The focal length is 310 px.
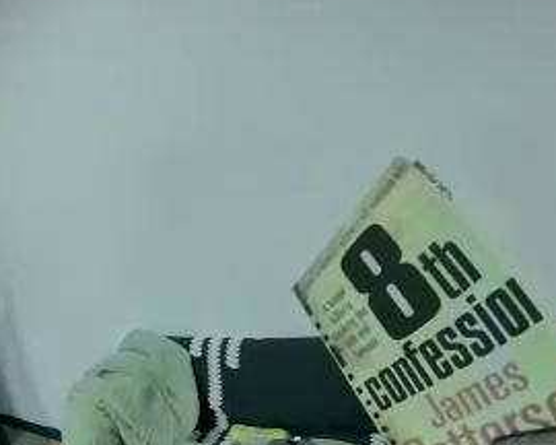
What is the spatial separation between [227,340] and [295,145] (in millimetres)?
663

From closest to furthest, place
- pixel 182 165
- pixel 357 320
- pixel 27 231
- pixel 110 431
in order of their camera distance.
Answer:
pixel 357 320, pixel 110 431, pixel 182 165, pixel 27 231

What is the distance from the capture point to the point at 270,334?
0.971m

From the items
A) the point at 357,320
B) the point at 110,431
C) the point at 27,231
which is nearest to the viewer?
the point at 357,320

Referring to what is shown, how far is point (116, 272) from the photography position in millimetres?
1066

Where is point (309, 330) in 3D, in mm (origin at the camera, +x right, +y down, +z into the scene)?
(102, 345, 949)

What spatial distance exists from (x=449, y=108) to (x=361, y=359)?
919 mm

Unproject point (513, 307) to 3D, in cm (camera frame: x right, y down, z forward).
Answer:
(14.4, 4.6, 15.6)

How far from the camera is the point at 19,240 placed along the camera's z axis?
1.158 m

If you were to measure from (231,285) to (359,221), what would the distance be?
0.803 meters

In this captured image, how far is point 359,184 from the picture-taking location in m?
0.929

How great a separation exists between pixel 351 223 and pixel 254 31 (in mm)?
964

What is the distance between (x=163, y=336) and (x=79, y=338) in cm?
46.1

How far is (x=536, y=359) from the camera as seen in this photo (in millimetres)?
141

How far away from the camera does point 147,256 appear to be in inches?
40.99

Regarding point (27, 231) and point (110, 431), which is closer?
point (110, 431)

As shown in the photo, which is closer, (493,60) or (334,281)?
(334,281)

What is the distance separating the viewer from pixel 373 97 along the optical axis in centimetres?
92.1

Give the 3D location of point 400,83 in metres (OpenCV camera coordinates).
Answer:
(0.365, -0.436, 0.908)

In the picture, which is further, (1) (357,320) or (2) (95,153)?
(2) (95,153)

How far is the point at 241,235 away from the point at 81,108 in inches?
31.61

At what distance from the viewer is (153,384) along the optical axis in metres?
0.757

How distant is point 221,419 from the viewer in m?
0.888
